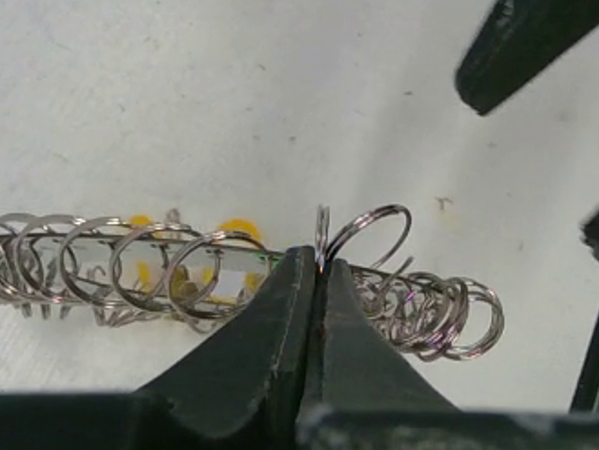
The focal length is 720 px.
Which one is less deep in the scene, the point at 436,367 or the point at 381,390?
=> That's the point at 381,390.
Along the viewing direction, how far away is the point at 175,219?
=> It's 330 mm away.
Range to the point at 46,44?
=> It's roughly 334 mm from the lens.
